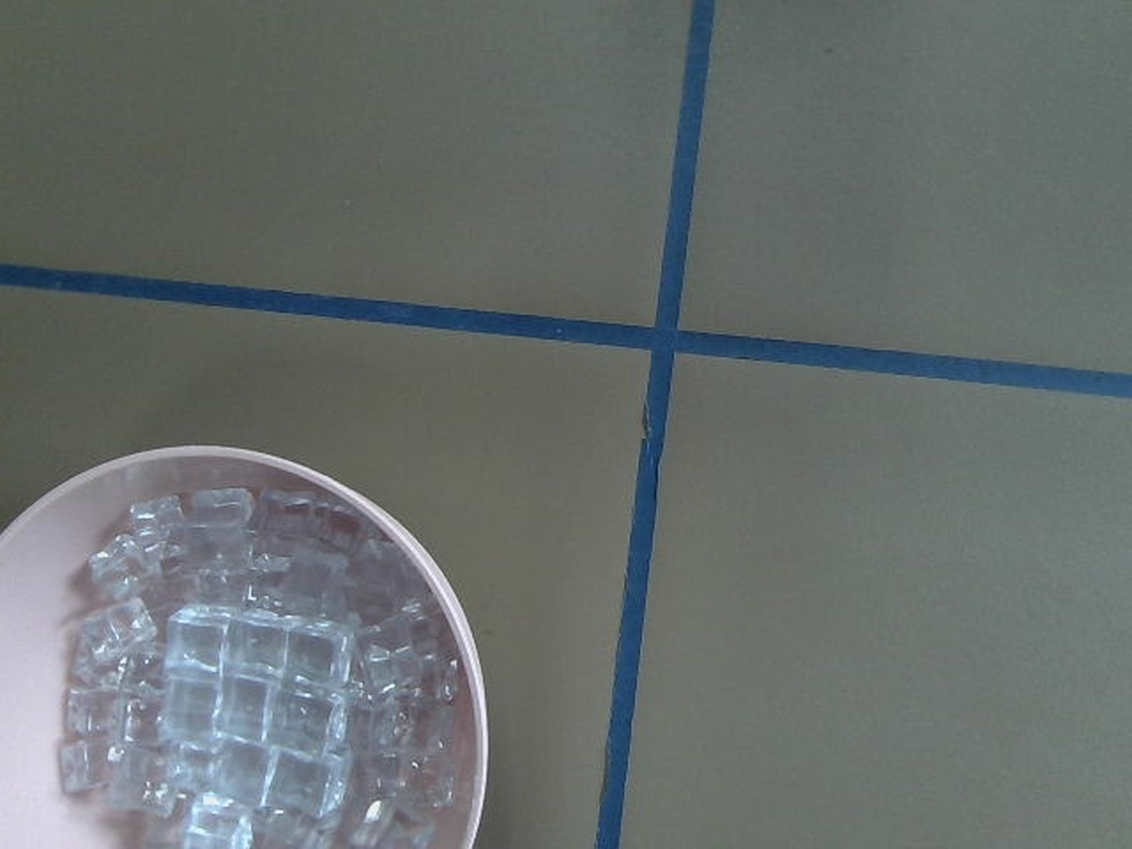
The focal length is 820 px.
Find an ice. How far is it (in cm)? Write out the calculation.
Position in the image: (84, 759)
Edge pixels: (84, 740), (84, 789)
Size in the image = 789 - 740 = 49 px
Physical size ≈ 2.0 cm
Depth = focal length * physical size / size in the image = 820 * 2.0 / 49 = 33.5 cm
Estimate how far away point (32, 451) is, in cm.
39.1
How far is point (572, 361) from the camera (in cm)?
37.0
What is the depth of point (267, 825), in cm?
32.2
